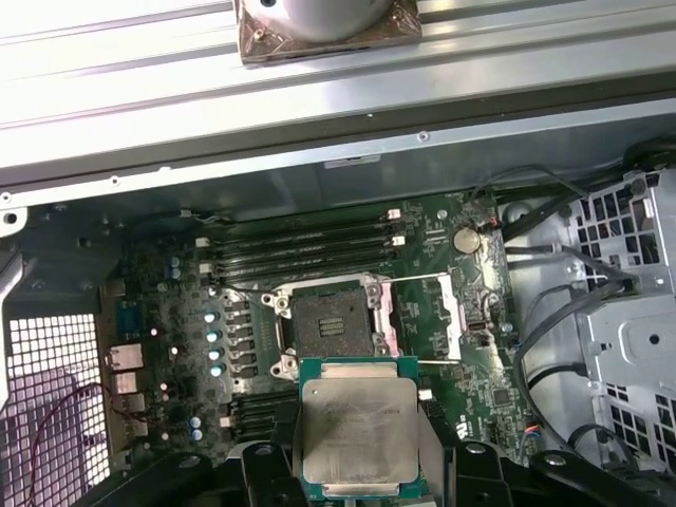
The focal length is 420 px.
The distance from the camera to the point at 525,379 is 314 mm.
From the lens, the point at 368,148 is about 185 mm away.
The segment joining the point at 448,392 and the cpu cover seen at 428,315 has a length of 61 mm.
The distance from the camera to the cpu cover seen at 428,315 is 325 mm.
The straight-line distance between the point at 465,125 and the point at 368,148 is 44 mm.
